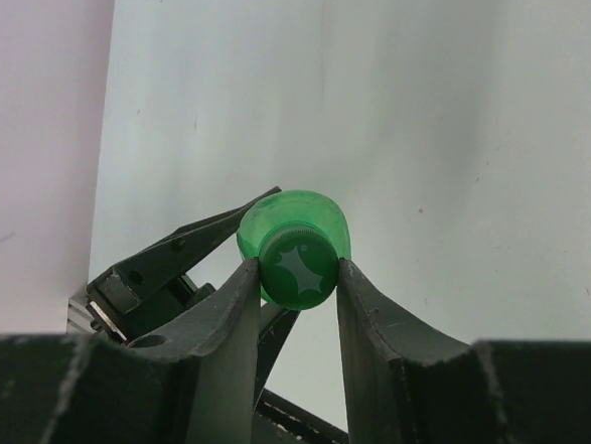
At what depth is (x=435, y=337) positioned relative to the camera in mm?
77

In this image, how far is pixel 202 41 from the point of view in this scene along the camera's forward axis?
21.67 inches

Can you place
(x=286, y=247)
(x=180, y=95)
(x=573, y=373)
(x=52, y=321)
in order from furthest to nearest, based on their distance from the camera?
(x=52, y=321)
(x=180, y=95)
(x=286, y=247)
(x=573, y=373)

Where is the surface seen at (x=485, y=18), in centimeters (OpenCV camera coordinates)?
(16.7, -17.8, 33.9)

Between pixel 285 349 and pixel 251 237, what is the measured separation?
317 mm

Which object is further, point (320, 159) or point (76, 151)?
point (76, 151)

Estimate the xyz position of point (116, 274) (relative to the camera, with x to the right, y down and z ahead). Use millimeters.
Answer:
(-80, 23, 176)

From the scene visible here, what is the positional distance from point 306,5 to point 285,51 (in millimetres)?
55

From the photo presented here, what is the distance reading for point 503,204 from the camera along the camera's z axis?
332mm

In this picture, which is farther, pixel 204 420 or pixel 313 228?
pixel 313 228

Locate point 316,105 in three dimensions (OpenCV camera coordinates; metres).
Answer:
(0.024, -0.131, 0.442)

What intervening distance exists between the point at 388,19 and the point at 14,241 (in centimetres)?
67.6

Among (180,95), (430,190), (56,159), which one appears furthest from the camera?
(56,159)

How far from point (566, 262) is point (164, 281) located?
0.30 metres

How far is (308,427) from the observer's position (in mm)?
453

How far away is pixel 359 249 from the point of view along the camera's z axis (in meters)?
0.41

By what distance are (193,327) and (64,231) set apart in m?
0.77

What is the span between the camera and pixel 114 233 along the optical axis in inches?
26.72

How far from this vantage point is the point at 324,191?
435 millimetres

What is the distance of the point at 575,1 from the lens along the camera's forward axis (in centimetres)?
30.2

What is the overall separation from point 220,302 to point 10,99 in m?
0.72

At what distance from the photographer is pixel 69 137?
709 millimetres

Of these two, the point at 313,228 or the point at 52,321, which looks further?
the point at 52,321
